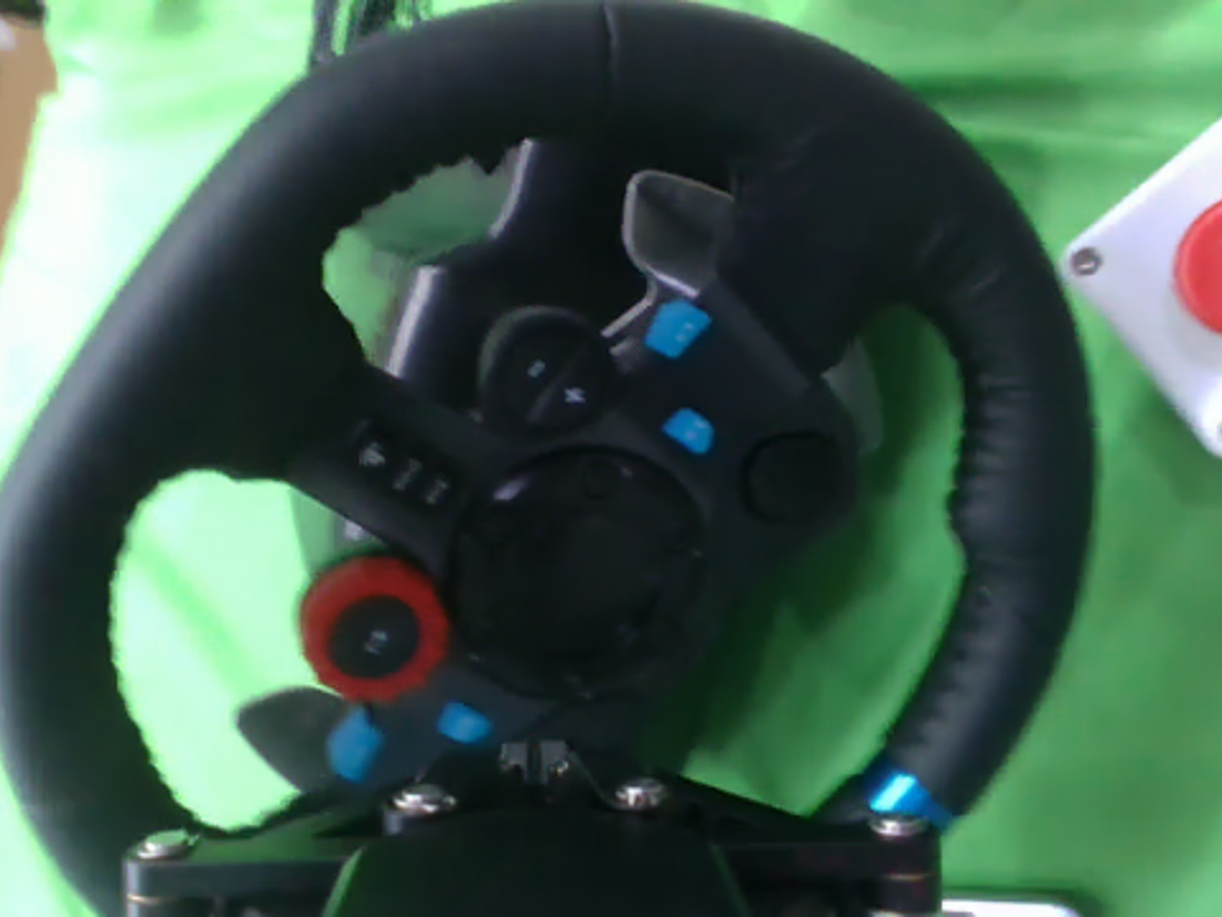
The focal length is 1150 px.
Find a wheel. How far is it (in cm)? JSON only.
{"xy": [113, 383], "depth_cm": 22.9}
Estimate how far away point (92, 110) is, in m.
0.620
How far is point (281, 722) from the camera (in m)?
0.312
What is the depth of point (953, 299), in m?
0.277
